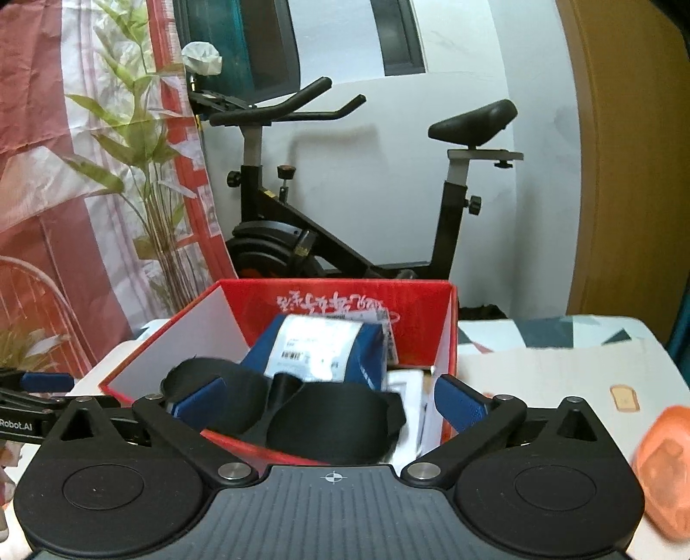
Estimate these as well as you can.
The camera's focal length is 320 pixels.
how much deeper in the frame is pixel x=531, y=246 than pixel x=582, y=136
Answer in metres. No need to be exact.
0.46 m
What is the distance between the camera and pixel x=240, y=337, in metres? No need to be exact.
0.45 m
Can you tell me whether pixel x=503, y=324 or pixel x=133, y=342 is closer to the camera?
pixel x=503, y=324
